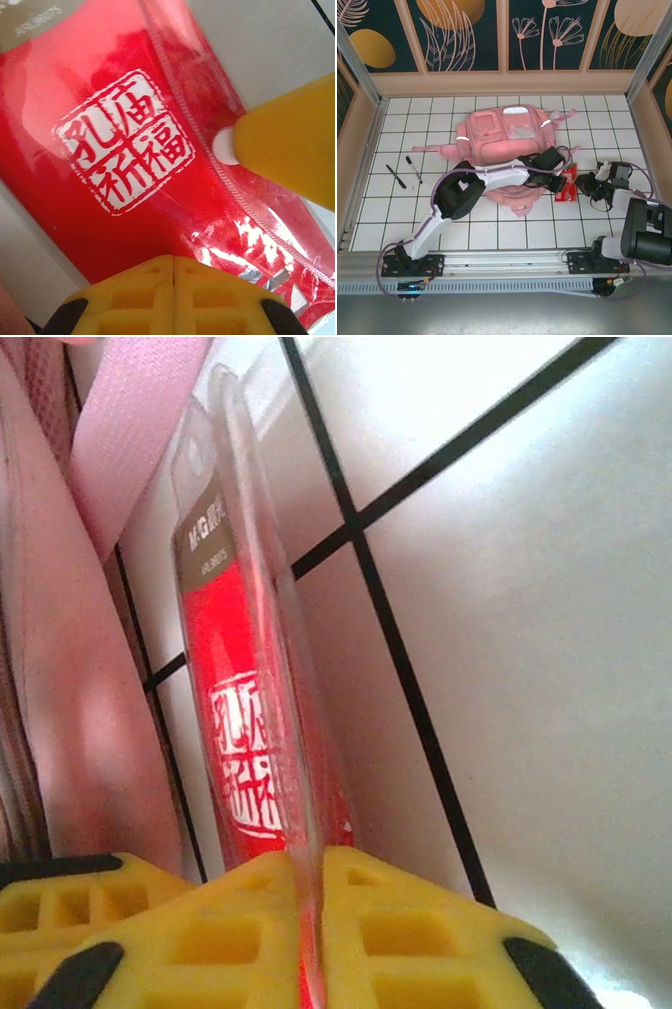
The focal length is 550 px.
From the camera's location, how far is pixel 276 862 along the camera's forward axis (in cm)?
8.4

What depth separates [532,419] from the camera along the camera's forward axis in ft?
0.281

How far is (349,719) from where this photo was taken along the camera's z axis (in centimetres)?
11.9

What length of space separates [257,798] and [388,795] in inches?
1.11

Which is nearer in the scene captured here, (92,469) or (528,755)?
(528,755)

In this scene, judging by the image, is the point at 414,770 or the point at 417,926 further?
the point at 414,770

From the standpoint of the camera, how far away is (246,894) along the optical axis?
75 millimetres

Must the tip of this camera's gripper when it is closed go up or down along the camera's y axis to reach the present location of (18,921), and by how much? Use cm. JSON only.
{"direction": "down", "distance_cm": 2.1}

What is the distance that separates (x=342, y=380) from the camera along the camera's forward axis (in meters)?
0.110

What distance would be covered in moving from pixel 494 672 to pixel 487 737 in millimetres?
11

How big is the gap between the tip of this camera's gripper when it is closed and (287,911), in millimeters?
23

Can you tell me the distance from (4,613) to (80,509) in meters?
0.051

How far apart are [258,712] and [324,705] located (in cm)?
1.4

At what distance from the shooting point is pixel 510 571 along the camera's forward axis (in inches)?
3.57

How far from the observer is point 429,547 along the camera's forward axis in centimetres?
10.1

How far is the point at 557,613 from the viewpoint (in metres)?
0.086

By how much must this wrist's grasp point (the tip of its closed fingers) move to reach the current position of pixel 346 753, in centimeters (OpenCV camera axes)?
(0.7, -1.8, 2.8)

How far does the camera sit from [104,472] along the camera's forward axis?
0.167m

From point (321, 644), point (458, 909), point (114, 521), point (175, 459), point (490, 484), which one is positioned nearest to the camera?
point (458, 909)

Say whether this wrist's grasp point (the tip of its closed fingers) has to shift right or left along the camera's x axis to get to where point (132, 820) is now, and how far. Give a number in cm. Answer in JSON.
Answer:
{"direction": "left", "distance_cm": 5.2}

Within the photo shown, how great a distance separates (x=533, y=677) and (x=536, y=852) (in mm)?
29

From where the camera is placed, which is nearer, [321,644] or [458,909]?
[458,909]

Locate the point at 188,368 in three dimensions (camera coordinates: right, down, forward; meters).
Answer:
(-0.038, -0.079, 0.141)

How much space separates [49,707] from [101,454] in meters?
0.079

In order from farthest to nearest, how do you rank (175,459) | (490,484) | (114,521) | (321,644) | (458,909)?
(114,521) > (175,459) > (321,644) > (490,484) > (458,909)

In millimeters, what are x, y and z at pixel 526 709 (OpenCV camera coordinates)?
(31, 6, 91)

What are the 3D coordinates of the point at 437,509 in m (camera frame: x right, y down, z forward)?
(0.018, -0.029, 0.099)
